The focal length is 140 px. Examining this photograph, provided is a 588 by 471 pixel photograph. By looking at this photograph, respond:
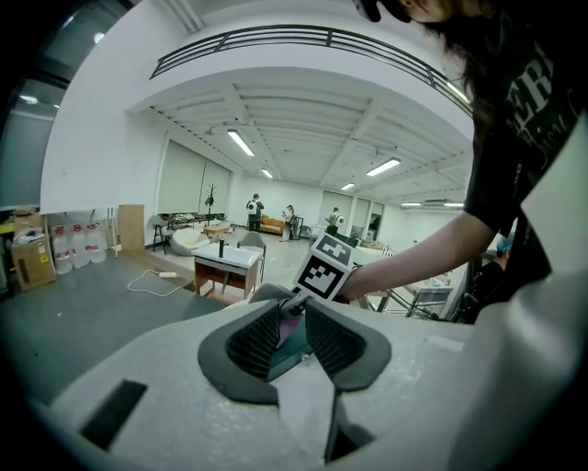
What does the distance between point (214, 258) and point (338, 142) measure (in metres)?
3.055

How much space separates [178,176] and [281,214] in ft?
11.467

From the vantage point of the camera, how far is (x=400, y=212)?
4.676 meters

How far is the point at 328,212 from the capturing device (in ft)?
16.559

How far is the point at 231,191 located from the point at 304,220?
306.2 cm

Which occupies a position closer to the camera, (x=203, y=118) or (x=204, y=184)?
(x=203, y=118)

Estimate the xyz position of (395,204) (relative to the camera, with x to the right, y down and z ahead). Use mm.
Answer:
(3936, -1062, 4681)

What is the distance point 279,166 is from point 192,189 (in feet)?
9.786

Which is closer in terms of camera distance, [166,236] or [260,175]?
[166,236]

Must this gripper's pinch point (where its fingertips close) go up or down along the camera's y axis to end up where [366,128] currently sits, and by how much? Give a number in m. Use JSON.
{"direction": "up", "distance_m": 1.618}

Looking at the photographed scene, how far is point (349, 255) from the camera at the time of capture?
0.204 metres

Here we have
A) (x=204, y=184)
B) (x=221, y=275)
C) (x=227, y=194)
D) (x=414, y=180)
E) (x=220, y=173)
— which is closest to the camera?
(x=221, y=275)

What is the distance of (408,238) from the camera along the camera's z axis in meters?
4.615

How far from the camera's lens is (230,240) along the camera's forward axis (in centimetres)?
405.1

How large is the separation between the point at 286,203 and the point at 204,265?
4.068 meters

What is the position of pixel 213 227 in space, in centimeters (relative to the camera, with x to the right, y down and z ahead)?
(-245.2, -12.6, 385.6)

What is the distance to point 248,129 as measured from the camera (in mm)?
2488

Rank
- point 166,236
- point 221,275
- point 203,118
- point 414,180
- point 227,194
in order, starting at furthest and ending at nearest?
point 227,194, point 414,180, point 166,236, point 203,118, point 221,275

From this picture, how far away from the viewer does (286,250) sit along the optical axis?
4203 mm

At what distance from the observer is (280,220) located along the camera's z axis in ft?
17.055

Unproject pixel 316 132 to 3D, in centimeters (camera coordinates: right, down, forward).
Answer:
(40.5, -185.4, 223.9)

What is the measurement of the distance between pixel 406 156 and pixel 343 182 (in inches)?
105.24

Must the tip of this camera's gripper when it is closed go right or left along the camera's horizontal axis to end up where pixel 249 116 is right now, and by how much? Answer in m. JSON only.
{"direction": "left", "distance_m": 0.827}

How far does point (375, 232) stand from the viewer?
16.107ft

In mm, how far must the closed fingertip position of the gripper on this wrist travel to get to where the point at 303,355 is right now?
288

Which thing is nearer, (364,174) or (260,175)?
(364,174)

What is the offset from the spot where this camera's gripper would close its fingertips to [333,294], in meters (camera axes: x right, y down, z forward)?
(0.047, 0.038, 0.077)
